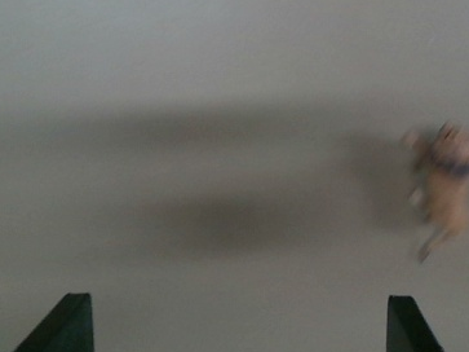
- the tan plush toy lateral side vs the fingertips: right
- the tan plush toy camera distance: 370 mm
- Image vertical correction to aim the gripper at the tan plush toy: up
